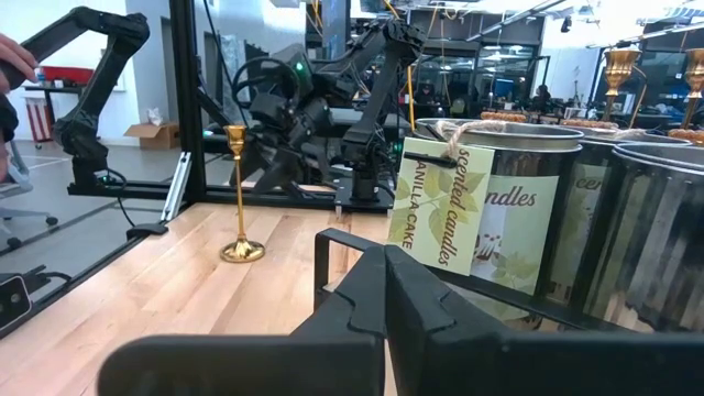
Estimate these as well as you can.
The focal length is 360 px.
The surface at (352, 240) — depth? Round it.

18 cm.

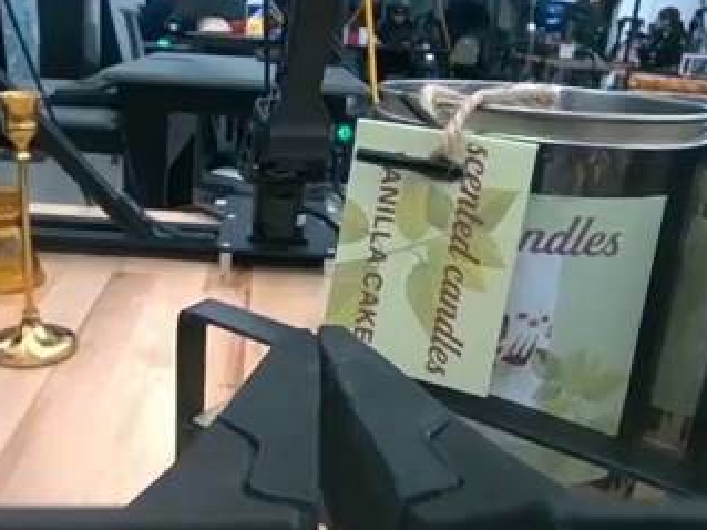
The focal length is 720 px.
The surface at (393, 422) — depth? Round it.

8 cm.

